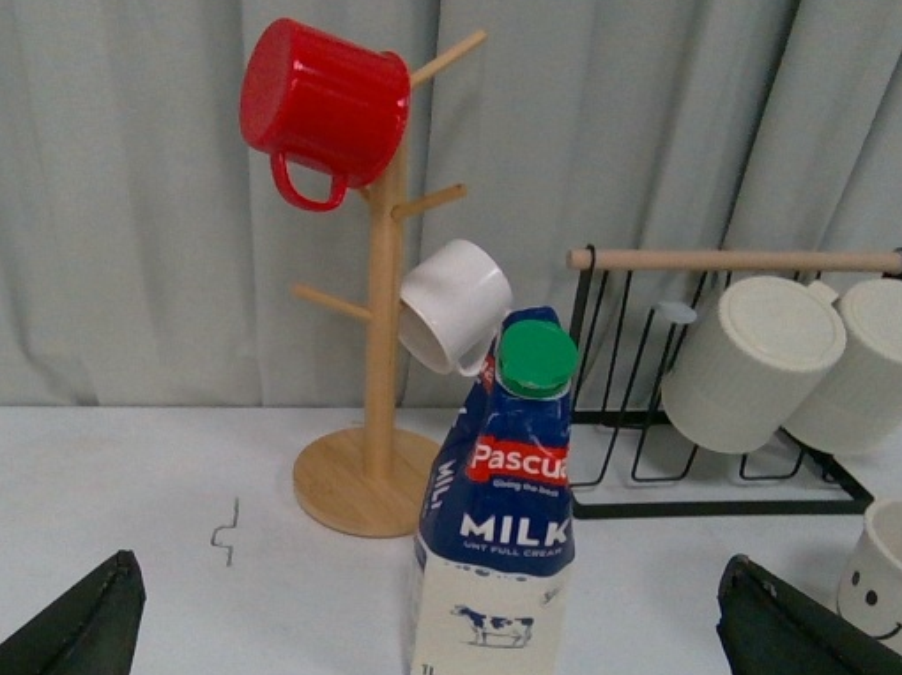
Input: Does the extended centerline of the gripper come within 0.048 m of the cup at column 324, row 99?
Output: Yes.
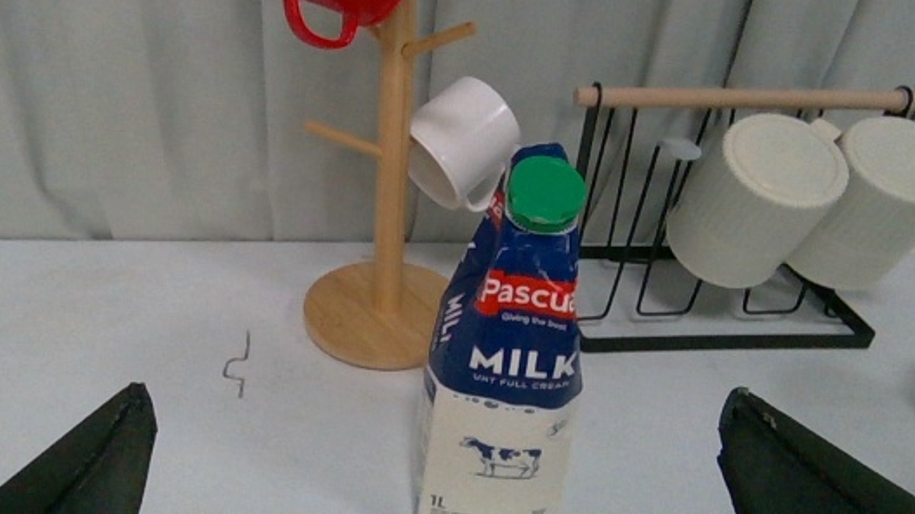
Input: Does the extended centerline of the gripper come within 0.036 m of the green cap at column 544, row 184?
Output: No.
